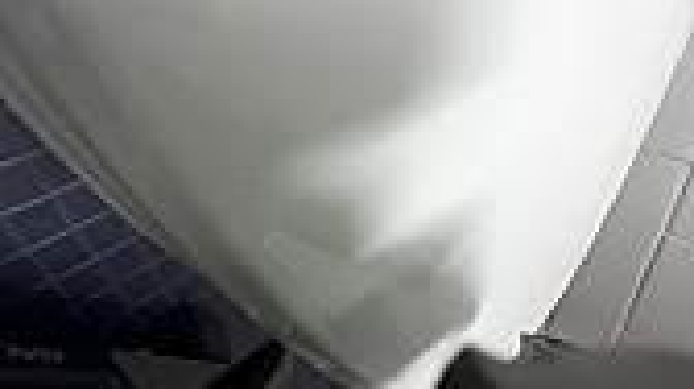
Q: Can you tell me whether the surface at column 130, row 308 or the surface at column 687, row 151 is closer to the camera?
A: the surface at column 687, row 151
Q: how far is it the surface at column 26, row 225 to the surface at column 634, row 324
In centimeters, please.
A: approximately 80.9cm
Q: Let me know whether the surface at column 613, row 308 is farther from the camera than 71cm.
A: no
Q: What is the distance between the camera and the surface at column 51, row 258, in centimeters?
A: approximately 46.0cm
